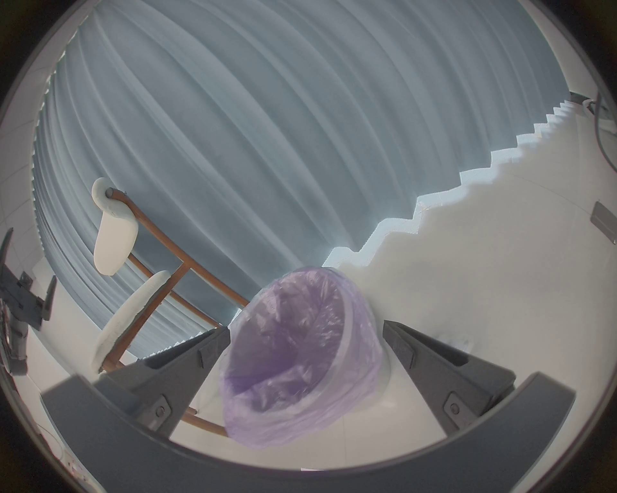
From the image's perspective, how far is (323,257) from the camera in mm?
657

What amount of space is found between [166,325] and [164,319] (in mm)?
93

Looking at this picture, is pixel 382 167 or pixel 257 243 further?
pixel 257 243

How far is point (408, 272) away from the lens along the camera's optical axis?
401mm

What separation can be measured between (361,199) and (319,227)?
0.18m

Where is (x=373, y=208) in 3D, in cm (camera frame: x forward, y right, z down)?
(57.5, 24.1, -14.0)

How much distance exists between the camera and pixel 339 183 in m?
0.49

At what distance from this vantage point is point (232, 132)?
431 millimetres

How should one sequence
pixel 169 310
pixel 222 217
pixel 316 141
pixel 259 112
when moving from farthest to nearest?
pixel 169 310, pixel 222 217, pixel 316 141, pixel 259 112

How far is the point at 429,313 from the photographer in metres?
0.29

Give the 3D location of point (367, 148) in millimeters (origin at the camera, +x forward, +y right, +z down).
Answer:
(429, 175, -288)

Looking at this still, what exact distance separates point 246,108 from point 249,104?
0.057ft

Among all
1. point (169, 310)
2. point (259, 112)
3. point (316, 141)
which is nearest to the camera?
point (259, 112)

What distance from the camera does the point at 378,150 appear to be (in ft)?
1.37

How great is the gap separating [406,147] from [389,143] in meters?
0.06

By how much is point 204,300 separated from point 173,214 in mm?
431

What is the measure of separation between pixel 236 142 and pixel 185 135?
0.529 ft

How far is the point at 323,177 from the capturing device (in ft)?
1.52

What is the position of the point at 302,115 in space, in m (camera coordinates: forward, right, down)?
(0.399, -0.016, -0.374)

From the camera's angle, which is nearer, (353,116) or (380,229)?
(353,116)

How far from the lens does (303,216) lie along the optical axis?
593 millimetres

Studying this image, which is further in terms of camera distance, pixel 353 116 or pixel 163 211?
pixel 163 211

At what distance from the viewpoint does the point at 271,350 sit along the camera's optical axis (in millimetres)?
279
